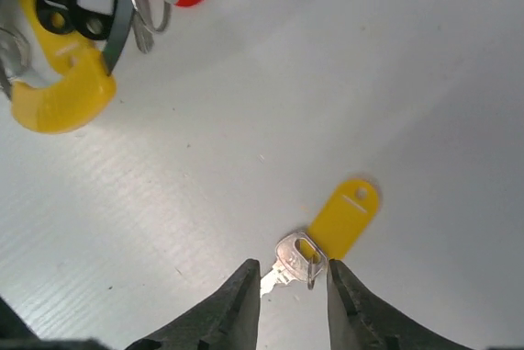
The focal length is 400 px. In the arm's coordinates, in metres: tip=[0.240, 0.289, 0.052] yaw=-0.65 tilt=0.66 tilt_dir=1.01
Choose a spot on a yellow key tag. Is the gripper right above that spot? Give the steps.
Yellow key tag: at (346, 215)
Going straight down, the gripper lands at: (299, 232)
Error right in the picture: about 0.023 m
Error up in the picture: about 0.009 m
Picture right, in the arm's axes = (cos(yaw), sin(yaw)) = (cos(-0.65), sin(-0.65)) = (0.796, -0.605)
Picture up, in the arm's axes = (-sin(yaw), cos(yaw)) = (0.605, 0.796)
Move = error right * picture right + error up * picture up = 0.023 * (0.796, -0.605) + 0.009 * (0.605, 0.796) = (0.024, -0.007) m
New position = tip + move = (0.240, 0.289) + (0.024, -0.007) = (0.264, 0.282) m
Distance to move = sqrt(0.024^2 + (-0.007)^2) = 0.025 m
Lined up (within 0.02 m)? 0.025 >= 0.02, so no
